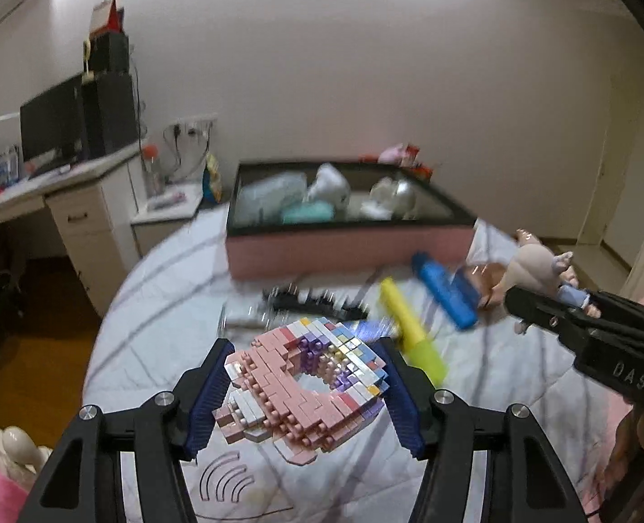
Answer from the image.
From the lens, the blue marker seen at 443,290 is about 252 millimetres away.
Comparing the black hairband seen at 312,301 with the yellow highlighter seen at 412,331, the object at greater depth is the black hairband.
The estimated depth of the pink storage box seen at 348,249 from the camera is 275 millimetres.
